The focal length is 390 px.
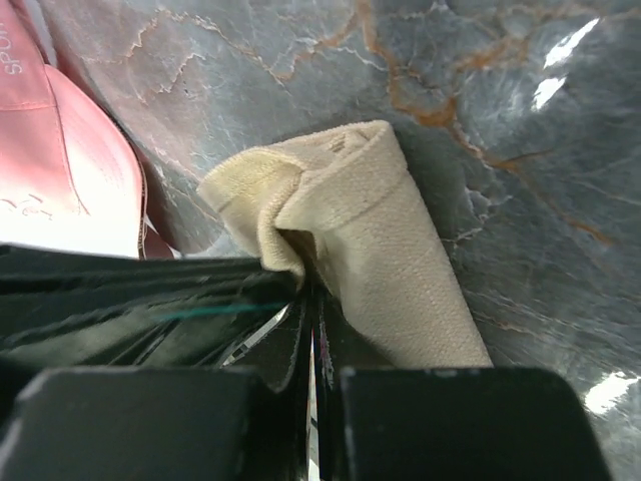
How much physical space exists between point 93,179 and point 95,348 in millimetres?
234

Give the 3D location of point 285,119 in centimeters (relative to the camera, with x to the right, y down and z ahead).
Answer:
(-1.0, -3.7, 11.9)

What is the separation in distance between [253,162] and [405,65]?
43 mm

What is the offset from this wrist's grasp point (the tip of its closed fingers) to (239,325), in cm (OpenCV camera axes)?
(-2.2, 0.5, -2.9)

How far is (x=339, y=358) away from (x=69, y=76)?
1.134 feet

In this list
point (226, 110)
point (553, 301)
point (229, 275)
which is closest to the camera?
point (553, 301)

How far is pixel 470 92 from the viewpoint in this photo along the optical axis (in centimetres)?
7.0

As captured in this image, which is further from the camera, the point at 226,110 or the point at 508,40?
the point at 226,110

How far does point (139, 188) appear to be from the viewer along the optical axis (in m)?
0.271

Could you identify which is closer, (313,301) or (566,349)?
(566,349)

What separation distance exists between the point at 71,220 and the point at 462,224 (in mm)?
337

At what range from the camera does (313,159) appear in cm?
8.6

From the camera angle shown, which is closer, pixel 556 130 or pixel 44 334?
pixel 556 130

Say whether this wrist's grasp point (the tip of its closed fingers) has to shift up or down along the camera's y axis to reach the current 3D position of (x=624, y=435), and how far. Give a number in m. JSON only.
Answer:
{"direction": "down", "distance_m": 0.023}

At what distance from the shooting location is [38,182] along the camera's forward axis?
29.4 cm

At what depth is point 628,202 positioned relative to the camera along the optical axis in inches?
2.40

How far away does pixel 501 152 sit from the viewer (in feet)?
0.238

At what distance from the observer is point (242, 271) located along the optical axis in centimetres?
11.8

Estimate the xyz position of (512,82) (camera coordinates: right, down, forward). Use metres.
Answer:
(0.032, -0.026, 0.064)

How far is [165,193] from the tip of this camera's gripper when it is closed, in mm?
180

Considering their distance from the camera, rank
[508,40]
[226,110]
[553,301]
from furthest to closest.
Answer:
[226,110]
[553,301]
[508,40]

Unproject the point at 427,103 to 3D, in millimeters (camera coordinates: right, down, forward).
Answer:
(22, -28, 79)

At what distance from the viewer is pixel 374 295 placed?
0.091 meters

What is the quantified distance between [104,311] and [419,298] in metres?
0.076

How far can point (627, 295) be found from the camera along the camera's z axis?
69 mm

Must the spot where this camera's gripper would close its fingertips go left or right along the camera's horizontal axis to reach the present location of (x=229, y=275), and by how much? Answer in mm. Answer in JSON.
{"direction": "left", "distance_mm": 24}
